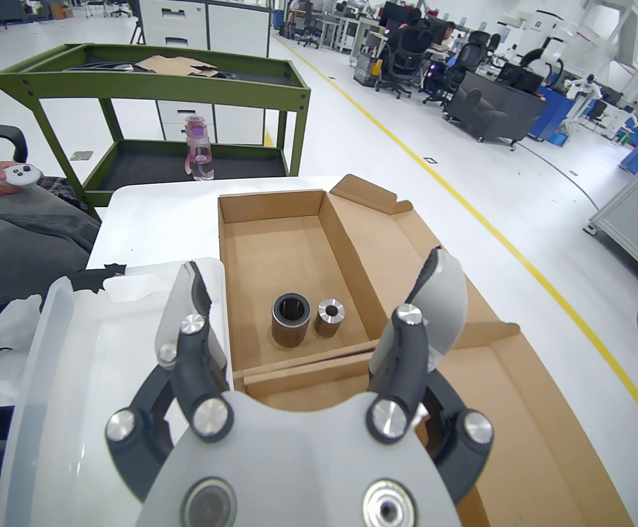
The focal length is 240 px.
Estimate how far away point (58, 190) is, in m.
0.634
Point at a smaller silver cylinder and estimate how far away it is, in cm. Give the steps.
Location: (330, 317)
Opposite edges: (325, 337), (334, 298)
Size in the image = sqrt((334 - 325)^2 + (337 - 298)^2) = 40 px
True size: about 6.1 cm
Depth = focal length * true size / size in the image = 240 * 6.1 / 40 = 36.6 cm
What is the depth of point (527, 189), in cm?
232.7
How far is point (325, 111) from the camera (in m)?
2.690
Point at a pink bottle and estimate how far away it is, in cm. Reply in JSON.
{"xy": [199, 148], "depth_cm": 80.1}
